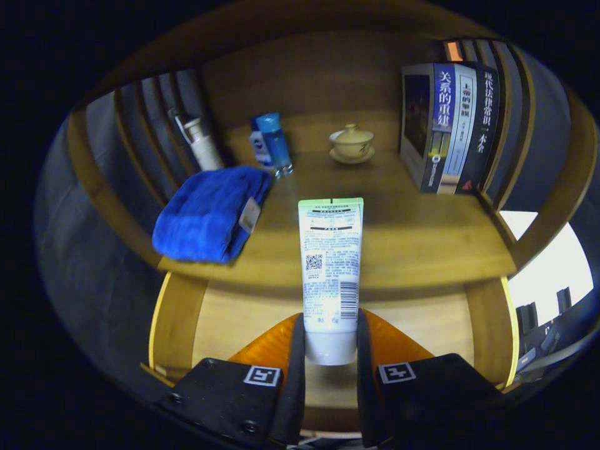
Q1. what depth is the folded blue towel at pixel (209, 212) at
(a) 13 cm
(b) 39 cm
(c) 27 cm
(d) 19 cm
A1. (c)

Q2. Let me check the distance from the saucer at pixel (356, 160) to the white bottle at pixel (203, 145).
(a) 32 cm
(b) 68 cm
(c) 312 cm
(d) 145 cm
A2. (a)

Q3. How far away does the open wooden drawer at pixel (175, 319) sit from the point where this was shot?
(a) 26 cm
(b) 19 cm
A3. (a)

